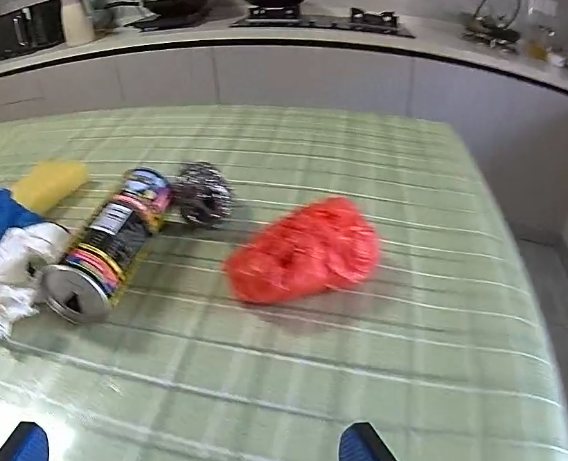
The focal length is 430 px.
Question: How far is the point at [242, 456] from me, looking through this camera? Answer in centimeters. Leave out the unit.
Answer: 18.9

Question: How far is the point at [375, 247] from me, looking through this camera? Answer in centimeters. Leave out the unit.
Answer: 29.4

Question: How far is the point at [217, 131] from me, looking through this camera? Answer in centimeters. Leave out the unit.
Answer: 51.2

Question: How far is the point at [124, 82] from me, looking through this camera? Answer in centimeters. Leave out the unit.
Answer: 167.0

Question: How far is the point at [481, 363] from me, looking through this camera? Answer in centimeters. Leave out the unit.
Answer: 24.0

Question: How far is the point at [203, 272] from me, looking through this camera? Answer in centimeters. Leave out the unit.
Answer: 30.1

